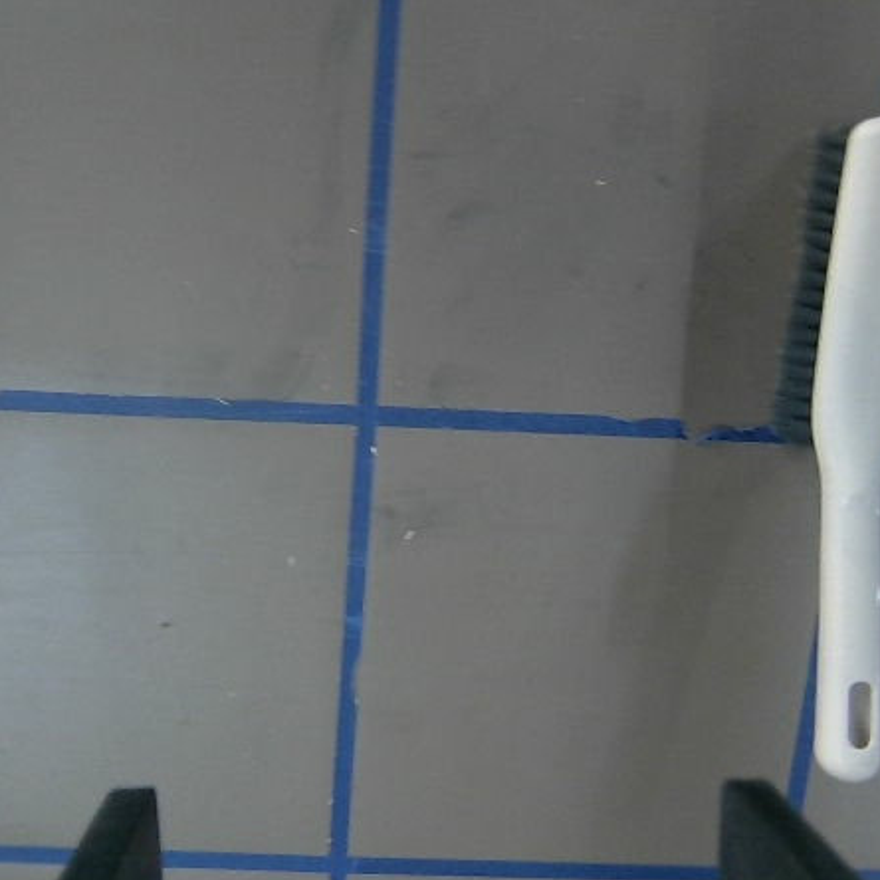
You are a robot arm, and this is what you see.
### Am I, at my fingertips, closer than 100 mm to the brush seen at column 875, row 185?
No.

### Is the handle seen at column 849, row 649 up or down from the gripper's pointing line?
Move down.

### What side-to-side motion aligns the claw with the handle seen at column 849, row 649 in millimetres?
About 188 mm to the right, I think.

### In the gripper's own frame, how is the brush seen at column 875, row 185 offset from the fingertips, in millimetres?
Shift 193 mm to the right, 153 mm up and 231 mm forward.

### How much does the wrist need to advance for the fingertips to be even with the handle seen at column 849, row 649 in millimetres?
Approx. 223 mm.

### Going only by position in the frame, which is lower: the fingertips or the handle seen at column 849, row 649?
In the frame, the fingertips appear lower than the handle seen at column 849, row 649.

